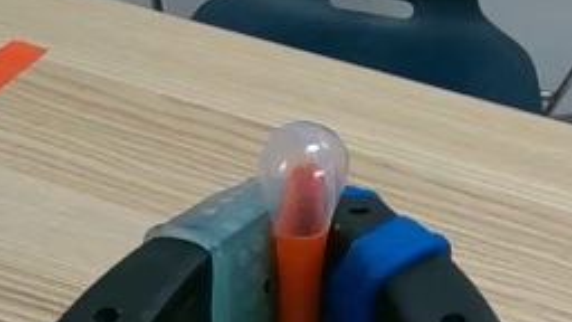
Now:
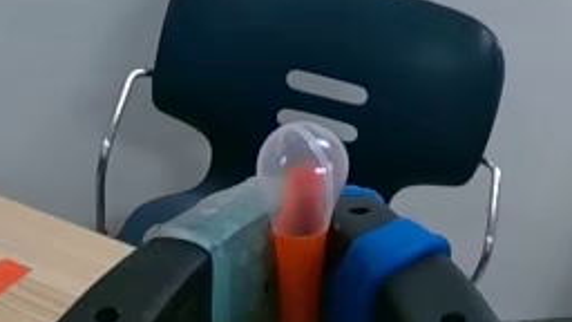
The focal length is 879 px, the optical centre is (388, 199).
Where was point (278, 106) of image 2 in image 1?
out of view
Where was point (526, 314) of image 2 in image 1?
out of view
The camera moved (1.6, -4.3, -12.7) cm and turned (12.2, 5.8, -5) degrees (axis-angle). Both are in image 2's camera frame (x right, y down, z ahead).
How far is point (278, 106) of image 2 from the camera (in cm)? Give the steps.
In image 1: out of view, so can't triangulate
Estimated depth: about 118.4 cm
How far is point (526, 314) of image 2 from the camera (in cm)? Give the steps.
In image 1: out of view, so can't triangulate
Estimated depth: about 187.4 cm
